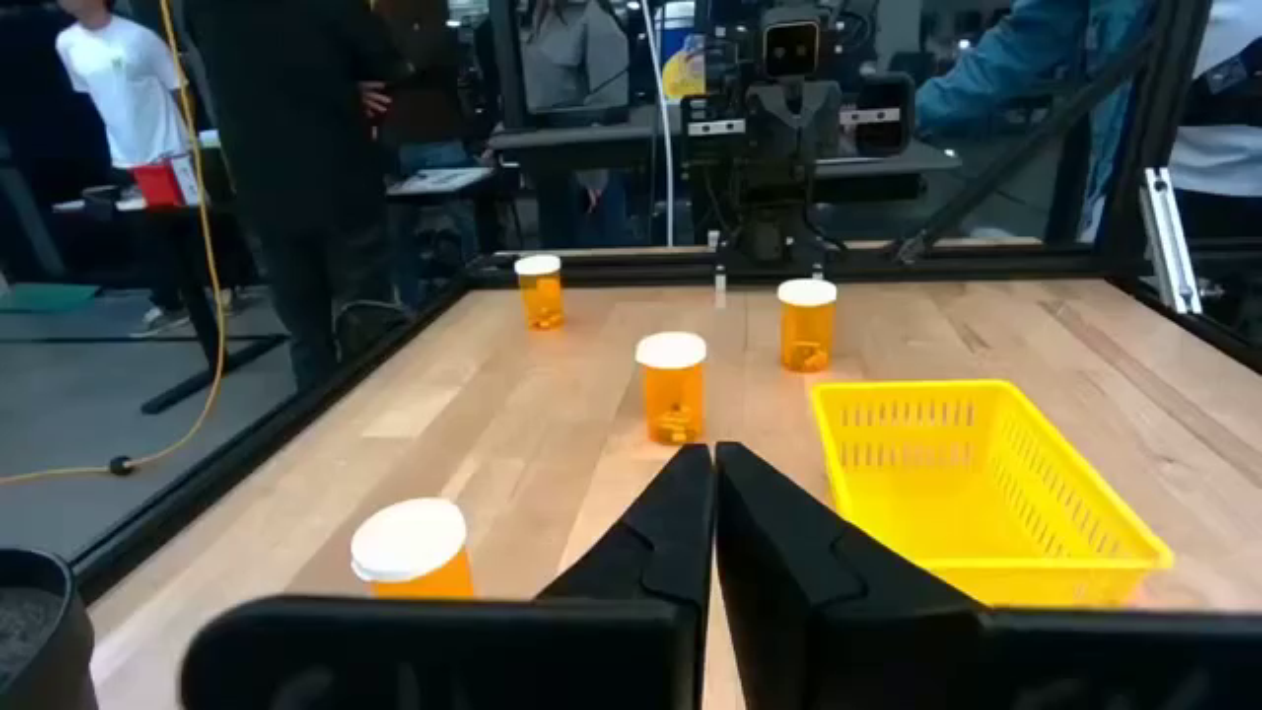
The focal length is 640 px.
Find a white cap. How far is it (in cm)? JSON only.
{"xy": [409, 539], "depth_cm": 25.2}
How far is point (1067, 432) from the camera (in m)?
0.41
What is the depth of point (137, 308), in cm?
341.5
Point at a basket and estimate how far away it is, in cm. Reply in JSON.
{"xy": [961, 480], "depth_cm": 35.9}
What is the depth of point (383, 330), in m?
0.61
